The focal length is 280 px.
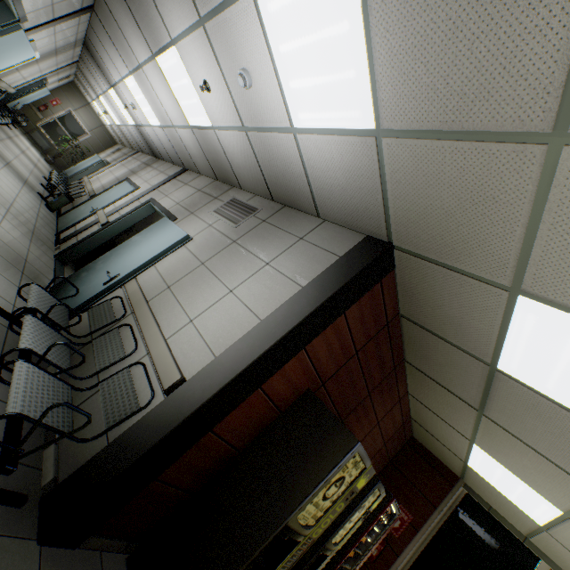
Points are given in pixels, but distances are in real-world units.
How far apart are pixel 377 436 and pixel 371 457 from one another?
0.58m

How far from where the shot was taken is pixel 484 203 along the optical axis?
170 cm

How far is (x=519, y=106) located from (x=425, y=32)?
0.58 metres

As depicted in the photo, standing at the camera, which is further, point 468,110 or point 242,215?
point 242,215

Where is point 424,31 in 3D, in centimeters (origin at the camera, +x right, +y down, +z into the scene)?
(69, -125, 140)

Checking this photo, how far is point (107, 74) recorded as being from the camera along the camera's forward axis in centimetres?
728

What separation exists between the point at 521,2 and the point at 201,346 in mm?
2725

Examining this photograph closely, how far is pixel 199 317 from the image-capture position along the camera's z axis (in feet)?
9.24

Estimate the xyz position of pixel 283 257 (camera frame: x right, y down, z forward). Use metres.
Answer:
(-0.01, -0.29, 3.05)

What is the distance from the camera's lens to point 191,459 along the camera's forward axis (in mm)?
2277

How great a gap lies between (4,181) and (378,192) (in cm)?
778

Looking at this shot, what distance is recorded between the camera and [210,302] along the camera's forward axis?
2.93 meters

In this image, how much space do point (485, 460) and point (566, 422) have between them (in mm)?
2104

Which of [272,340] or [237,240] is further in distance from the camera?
[237,240]

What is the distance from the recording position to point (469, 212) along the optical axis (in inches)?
71.1

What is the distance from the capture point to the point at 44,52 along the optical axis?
6.50 meters

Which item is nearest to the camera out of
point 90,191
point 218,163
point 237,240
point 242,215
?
point 237,240

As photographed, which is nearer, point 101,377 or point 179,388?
point 179,388

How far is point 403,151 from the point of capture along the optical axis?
1915mm

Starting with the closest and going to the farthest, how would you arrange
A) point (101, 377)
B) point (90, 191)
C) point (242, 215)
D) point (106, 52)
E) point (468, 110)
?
point (468, 110) < point (101, 377) < point (242, 215) < point (106, 52) < point (90, 191)

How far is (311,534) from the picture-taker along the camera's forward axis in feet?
7.83

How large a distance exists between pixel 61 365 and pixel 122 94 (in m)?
7.87

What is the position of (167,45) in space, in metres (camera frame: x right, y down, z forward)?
(-1.52, -3.09, 3.69)
